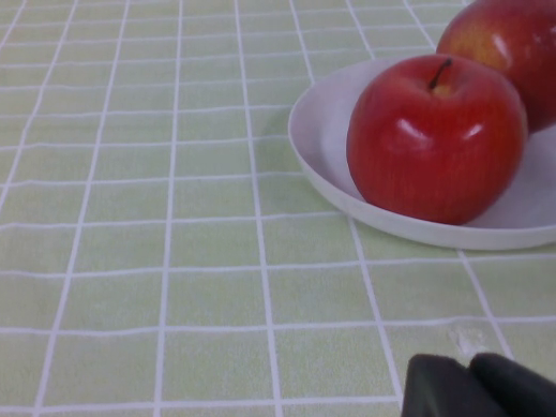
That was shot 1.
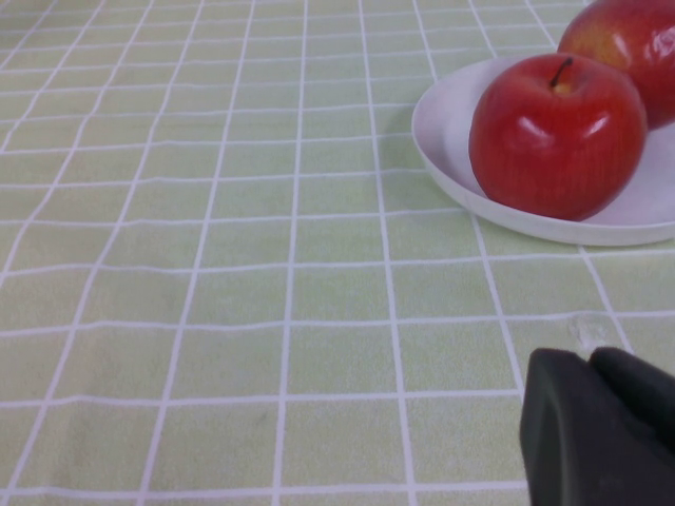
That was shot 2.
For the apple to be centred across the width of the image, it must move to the left.
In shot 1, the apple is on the right.
